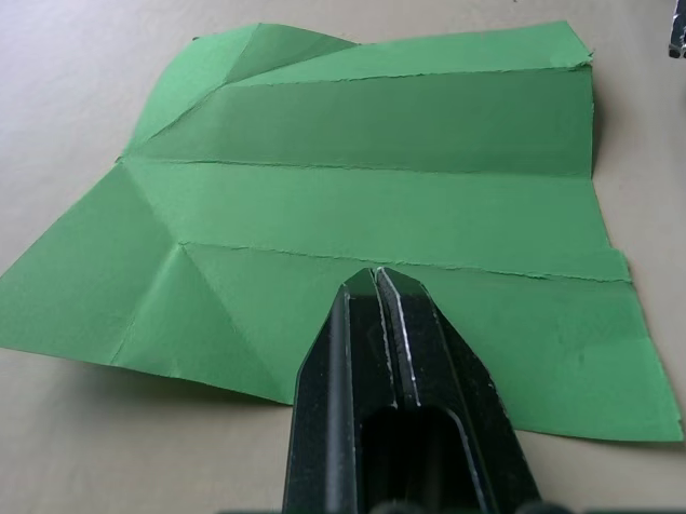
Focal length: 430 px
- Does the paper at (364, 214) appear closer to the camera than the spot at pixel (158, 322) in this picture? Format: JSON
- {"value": false}
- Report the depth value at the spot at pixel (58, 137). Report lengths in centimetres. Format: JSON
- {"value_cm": 14.8}
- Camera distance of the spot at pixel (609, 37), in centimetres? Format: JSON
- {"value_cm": 15.9}
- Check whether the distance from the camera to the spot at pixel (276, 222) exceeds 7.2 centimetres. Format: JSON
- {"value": true}
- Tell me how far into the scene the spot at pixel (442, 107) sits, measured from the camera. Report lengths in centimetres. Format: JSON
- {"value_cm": 12.9}
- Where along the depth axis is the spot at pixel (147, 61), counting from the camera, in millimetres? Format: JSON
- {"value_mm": 170}
